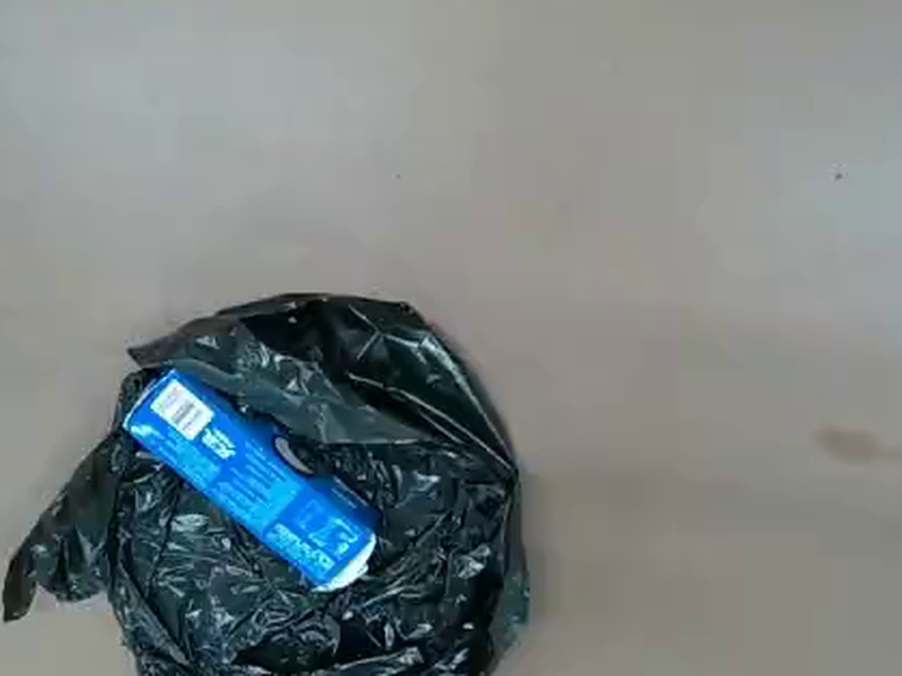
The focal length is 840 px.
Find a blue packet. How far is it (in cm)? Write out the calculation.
Position in the image: (237, 461)
Opposite edges: (150, 388), (366, 563)
Apparent span = sqrt((366 - 150)^2 + (563 - 388)^2) = 278 px
Physical span ≈ 18.5 cm
Distance from the camera = focal length * physical span / apparent span = 840 * 18.5 / 278 = 55.9 cm
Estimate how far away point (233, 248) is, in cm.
57.5
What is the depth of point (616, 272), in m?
0.580
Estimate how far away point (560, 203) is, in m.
0.567
